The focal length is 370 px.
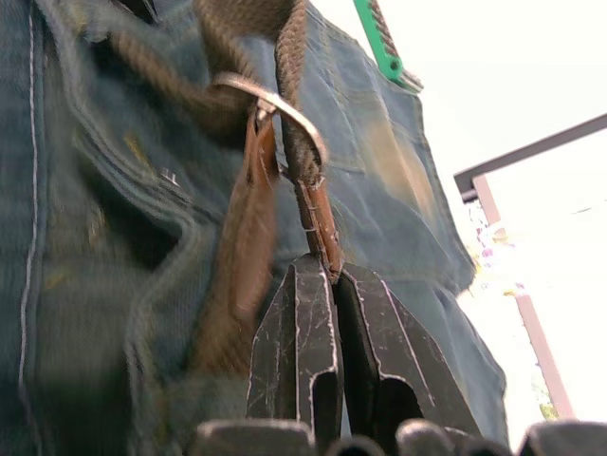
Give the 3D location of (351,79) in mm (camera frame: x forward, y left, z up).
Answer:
(347, -42, 141)

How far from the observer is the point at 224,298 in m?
0.103

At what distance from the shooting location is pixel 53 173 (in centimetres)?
10.5

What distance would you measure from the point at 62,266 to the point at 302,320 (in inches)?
2.84

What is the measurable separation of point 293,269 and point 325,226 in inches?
0.61

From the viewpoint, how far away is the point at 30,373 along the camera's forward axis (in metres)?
0.087

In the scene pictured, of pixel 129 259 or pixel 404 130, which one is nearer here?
pixel 129 259

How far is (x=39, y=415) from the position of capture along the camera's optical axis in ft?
0.286

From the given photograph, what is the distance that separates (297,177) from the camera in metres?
0.094

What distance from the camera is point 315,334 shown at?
0.065 m

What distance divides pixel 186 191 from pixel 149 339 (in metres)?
0.050

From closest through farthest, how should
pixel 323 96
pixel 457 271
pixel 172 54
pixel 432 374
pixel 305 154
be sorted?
pixel 432 374
pixel 305 154
pixel 172 54
pixel 323 96
pixel 457 271

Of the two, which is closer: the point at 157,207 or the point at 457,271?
the point at 157,207

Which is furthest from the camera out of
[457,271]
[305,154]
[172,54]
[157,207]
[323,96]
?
[457,271]

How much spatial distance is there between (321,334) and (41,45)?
0.125m

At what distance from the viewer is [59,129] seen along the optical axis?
0.355 ft

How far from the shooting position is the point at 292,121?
3.72 inches

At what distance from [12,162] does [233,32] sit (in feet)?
0.241

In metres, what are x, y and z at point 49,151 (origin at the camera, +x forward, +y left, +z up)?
(0.105, 0.073, 0.023)

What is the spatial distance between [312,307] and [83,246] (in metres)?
0.073

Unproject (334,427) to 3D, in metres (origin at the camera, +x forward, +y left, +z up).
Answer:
(0.062, -0.005, -0.032)

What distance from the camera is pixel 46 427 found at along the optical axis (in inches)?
3.45
